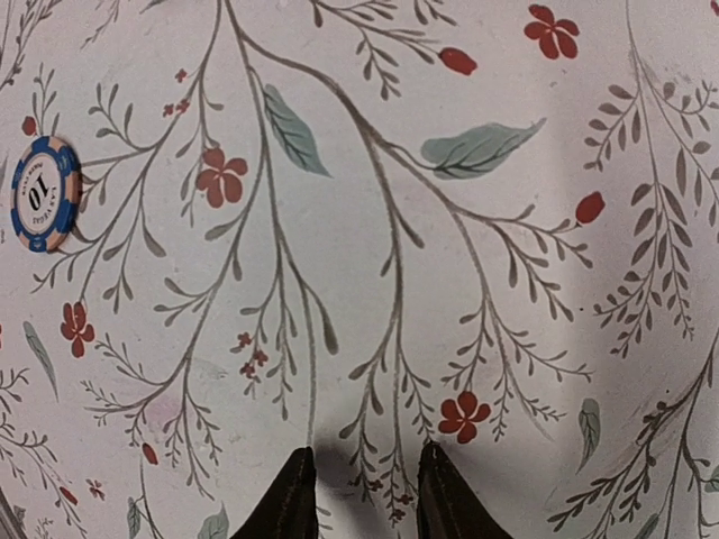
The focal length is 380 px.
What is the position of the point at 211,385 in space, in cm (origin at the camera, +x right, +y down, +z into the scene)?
(-4.2, 3.3, 9.8)

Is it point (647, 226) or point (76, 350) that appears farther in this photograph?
point (76, 350)

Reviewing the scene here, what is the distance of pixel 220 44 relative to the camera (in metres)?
0.09

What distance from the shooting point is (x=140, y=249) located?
0.317ft

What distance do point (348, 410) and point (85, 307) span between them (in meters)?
0.09

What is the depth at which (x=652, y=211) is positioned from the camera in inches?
3.22

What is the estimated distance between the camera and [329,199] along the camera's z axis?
90 mm

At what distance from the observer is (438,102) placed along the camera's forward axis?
8.5 centimetres

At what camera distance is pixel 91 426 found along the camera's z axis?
106mm

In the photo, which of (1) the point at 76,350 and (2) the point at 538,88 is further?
(1) the point at 76,350

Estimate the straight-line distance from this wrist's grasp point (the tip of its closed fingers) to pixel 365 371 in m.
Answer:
0.03

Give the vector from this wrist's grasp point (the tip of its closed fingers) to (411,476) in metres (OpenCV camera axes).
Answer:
(0.013, 0.006, 0.001)

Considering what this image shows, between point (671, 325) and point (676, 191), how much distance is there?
3.8 cm

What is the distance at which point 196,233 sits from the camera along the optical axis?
94 millimetres

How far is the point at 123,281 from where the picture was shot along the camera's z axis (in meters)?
0.10

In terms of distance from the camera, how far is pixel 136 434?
10.4cm

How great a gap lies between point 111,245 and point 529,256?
0.12m

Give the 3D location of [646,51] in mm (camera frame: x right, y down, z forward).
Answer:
(82, -62, 77)

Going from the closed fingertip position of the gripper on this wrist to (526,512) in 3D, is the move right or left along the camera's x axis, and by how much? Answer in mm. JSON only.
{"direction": "right", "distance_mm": 49}

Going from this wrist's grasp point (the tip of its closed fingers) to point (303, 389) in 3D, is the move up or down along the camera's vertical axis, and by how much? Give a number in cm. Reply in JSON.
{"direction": "up", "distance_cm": 2.1}

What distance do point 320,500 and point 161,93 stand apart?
4.93 inches

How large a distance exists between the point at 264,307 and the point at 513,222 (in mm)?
65

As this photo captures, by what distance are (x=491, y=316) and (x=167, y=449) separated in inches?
4.15

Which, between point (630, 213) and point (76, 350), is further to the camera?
point (76, 350)

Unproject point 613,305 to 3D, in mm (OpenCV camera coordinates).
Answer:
(66, 10, 85)
